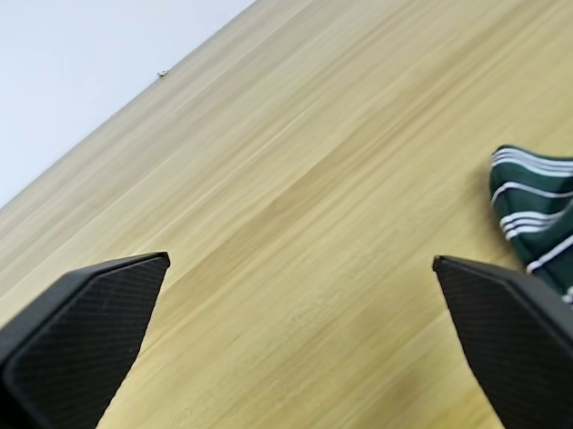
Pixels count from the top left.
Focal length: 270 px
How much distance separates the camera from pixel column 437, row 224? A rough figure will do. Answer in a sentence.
The distance between the lens and pixel column 437, row 224 is 14 cm.
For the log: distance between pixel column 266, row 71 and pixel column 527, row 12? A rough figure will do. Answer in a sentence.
Measured point to point, pixel column 266, row 71 and pixel column 527, row 12 are 27 cm apart.
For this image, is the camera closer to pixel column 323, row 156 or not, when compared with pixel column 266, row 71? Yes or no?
Yes.
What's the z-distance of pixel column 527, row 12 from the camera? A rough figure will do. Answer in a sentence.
The estimated depth of pixel column 527, row 12 from the camera is 22 cm.
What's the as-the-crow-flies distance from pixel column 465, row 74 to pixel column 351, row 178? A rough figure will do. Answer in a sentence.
The distance separating pixel column 465, row 74 and pixel column 351, row 178 is roughly 12 cm.
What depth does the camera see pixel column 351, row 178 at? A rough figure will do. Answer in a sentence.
By my estimate, pixel column 351, row 178 is 19 cm from the camera.
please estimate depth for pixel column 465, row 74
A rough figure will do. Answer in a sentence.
The distance from the camera to pixel column 465, row 74 is 21 cm.
